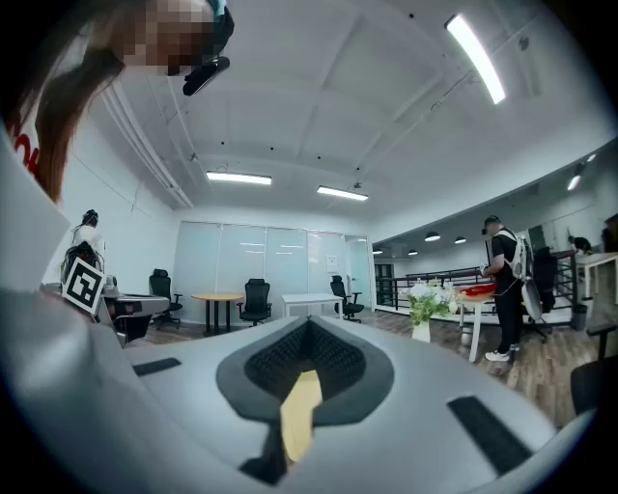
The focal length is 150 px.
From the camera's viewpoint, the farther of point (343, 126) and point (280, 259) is point (280, 259).
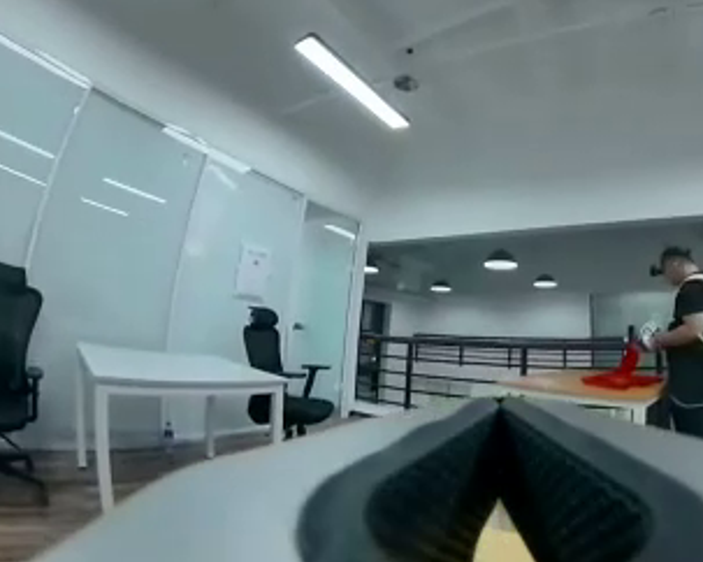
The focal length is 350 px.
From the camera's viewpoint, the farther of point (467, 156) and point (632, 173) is point (467, 156).
